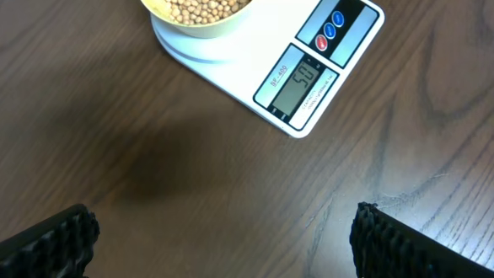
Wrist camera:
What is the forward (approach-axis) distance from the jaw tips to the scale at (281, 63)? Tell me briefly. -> Still 18.9 centimeters.
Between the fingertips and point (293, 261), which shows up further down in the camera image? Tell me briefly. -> In the camera image, point (293, 261) appears further down.
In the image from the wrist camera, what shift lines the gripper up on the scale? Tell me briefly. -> The offset is 5.2 centimeters right and 1.2 centimeters up.
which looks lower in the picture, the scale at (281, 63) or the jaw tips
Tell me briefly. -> The jaw tips are lower in the picture.
